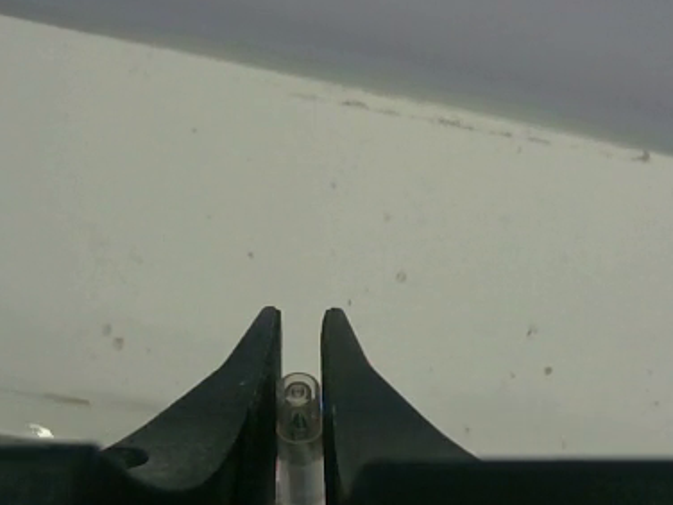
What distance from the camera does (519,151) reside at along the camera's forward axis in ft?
1.756

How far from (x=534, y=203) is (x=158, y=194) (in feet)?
0.875

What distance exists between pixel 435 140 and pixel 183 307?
23.0cm

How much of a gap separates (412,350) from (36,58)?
34.7 cm

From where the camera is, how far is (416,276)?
18.13 inches

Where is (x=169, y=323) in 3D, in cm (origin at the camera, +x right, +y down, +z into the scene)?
(-10.0, 4.2, 41.7)

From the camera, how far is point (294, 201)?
47.8cm

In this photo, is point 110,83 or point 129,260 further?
point 110,83

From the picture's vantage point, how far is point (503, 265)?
476 millimetres

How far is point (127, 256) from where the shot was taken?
436 mm

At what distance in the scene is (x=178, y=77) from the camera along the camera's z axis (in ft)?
1.718

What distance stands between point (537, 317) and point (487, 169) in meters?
0.124

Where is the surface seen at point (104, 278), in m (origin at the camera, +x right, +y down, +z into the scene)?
(-0.142, 0.016, 0.426)

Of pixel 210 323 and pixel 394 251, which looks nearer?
pixel 210 323

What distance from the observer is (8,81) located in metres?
0.497

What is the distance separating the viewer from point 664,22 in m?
0.499

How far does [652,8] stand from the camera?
0.490m

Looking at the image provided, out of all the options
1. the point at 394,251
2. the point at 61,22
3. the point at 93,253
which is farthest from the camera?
the point at 61,22

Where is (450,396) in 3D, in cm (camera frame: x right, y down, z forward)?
(6.8, 8.6, 41.8)

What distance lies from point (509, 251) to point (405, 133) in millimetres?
120

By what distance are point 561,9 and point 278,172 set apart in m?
0.237

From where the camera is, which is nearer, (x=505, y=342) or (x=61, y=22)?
(x=505, y=342)

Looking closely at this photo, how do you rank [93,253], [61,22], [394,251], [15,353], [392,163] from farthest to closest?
[61,22] > [392,163] > [394,251] > [93,253] > [15,353]
